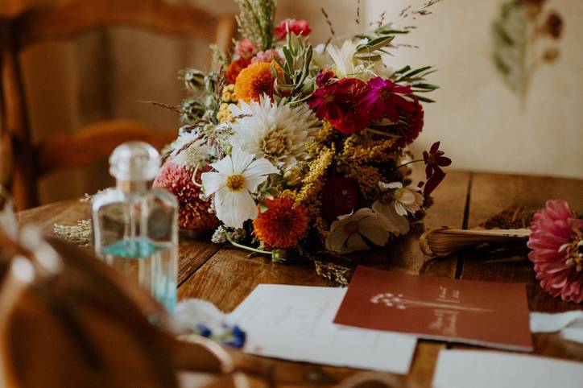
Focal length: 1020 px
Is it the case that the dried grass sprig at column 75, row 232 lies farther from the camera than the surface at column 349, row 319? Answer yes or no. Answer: yes
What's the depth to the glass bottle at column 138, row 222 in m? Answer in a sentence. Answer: Looking through the camera, the glass bottle at column 138, row 222 is about 0.843 m away.
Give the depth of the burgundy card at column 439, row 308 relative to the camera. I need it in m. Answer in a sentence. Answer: In this image, the depth of the burgundy card at column 439, row 308 is roughly 0.910 m.
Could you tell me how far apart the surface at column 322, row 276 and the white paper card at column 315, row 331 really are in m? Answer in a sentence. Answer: The distance separating the surface at column 322, row 276 and the white paper card at column 315, row 331 is roughly 0.135 m.
